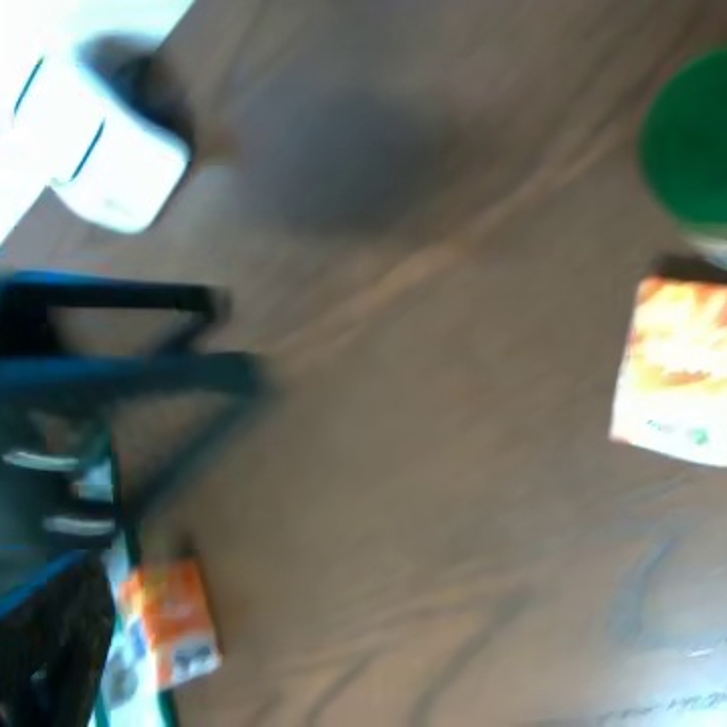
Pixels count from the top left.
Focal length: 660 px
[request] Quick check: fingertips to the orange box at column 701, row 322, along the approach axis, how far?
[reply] 184 millimeters or so.
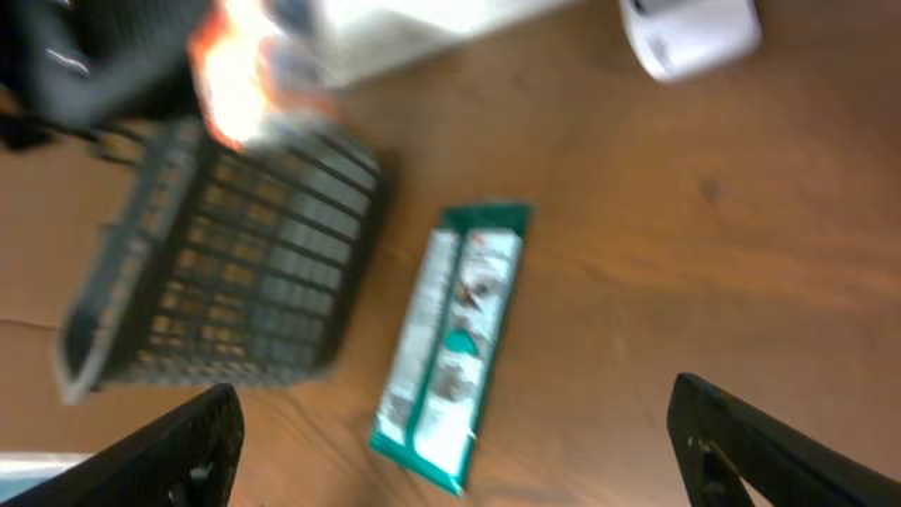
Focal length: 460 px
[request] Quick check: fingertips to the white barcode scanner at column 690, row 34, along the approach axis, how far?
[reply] 353 millimeters or so.
